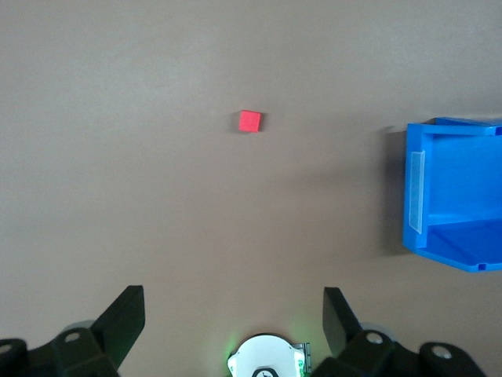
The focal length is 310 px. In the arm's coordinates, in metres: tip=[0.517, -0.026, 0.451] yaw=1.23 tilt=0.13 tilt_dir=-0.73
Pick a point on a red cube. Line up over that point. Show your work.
Red cube: pixel (249, 118)
Going straight down, the gripper lands at: (259, 176)
Gap right in the image ~ -0.014 m
Gap up in the image ~ 0.112 m
Image right, in the arm's axes = (cos(yaw), sin(yaw)) = (cos(1.23), sin(1.23)) = (0.334, 0.942)
Image up, in the arm's axes = (-sin(yaw), cos(yaw)) = (-0.942, 0.334)
Move = gap right * image right + gap up * image up = -0.014 * (0.334, 0.942) + 0.112 * (-0.942, 0.334) = (-0.110, 0.024) m
New position = tip + move = (0.517, -0.026) + (-0.110, 0.024) = (0.407, -0.002) m
Distance to move = sqrt((-0.110)**2 + 0.024**2) = 0.113 m
Lined up before the move (within 0.02 m)? 0.113 >= 0.02, so no
